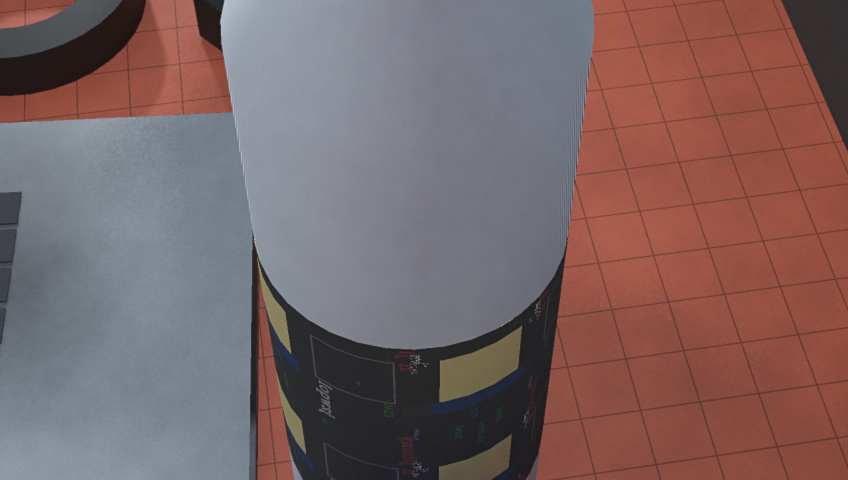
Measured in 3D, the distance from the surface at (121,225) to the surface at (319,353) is 21.1 cm.
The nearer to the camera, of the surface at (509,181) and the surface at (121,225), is the surface at (509,181).
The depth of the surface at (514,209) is 33.7 cm.
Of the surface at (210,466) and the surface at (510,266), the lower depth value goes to the surface at (510,266).
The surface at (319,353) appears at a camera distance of 38.9 cm.
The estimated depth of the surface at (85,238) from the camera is 57.1 cm.
